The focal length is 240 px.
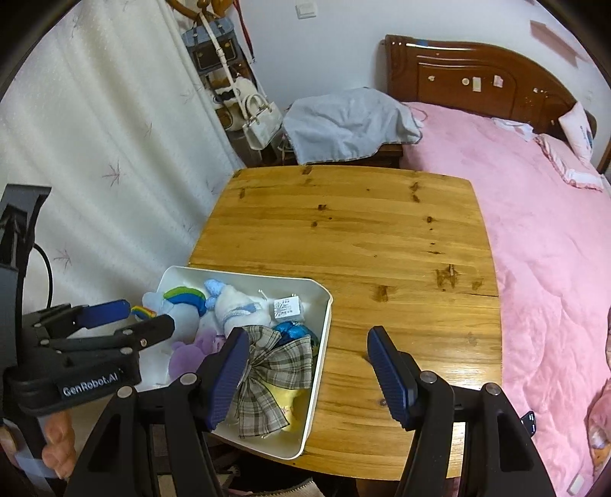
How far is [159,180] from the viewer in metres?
0.515

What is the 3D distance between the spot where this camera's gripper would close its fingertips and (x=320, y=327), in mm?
241

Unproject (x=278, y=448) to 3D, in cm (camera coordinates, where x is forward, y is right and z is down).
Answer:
(24.2, -3.8, 23.5)

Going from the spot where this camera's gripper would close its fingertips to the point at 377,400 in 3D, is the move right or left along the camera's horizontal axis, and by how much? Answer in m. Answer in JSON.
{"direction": "right", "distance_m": 0.102}

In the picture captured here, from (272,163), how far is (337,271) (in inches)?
40.83

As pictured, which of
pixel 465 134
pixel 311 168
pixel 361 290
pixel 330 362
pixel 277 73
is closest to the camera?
pixel 330 362

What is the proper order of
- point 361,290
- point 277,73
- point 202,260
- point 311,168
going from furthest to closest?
point 277,73 → point 311,168 → point 202,260 → point 361,290

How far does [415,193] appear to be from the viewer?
1.542ft

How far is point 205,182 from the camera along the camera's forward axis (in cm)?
68.5

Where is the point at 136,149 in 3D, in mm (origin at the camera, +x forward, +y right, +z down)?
(411, -423, -293)

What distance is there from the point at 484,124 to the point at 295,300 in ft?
4.014

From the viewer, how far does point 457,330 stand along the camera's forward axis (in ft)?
1.056

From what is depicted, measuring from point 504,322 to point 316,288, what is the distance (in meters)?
0.465

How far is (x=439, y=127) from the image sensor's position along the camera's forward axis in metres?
0.757

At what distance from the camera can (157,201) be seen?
52.5 centimetres

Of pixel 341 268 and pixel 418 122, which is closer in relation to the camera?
pixel 341 268

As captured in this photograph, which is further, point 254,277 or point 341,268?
point 341,268

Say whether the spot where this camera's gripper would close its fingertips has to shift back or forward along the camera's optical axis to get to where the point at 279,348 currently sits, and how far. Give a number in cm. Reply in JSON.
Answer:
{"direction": "forward", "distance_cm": 16.9}

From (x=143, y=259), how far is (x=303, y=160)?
68.0 centimetres

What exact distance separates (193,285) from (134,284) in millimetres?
208

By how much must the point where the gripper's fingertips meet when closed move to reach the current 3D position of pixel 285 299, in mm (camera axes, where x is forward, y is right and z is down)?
(234, -36, 11)

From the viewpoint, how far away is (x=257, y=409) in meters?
0.255

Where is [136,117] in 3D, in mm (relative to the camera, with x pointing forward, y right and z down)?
(370, -418, -369)

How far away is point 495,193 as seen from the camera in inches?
22.06

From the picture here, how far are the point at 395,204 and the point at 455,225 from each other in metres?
0.137

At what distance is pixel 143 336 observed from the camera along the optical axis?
11.8 cm
